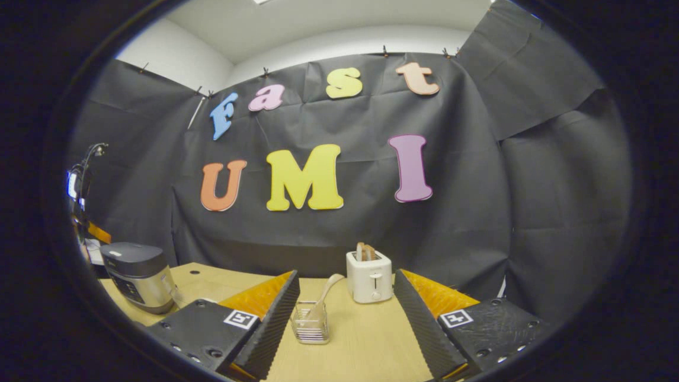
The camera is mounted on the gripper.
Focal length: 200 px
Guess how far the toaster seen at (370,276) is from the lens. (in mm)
Around 483 millimeters
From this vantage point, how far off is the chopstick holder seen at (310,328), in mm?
Around 297 millimeters
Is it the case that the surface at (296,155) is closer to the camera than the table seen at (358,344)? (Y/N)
N
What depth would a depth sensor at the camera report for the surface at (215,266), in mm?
Around 813 millimeters
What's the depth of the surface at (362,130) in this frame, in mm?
Around 811 millimeters
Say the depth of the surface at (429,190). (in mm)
Around 696 millimeters
